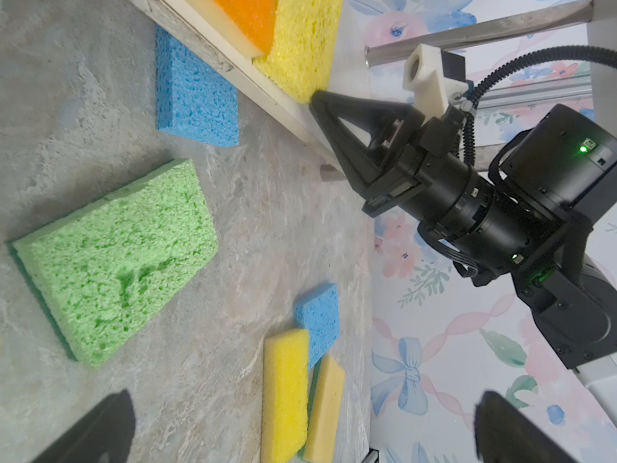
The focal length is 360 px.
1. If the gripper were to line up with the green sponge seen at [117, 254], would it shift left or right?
left
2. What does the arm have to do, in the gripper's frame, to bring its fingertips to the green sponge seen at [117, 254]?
Left 4.0 inches, down 0.9 inches, forward 4.2 inches.
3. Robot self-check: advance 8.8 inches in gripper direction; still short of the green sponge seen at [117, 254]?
No.
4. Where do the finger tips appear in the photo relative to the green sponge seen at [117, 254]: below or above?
Below.
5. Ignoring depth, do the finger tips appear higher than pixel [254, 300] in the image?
No.
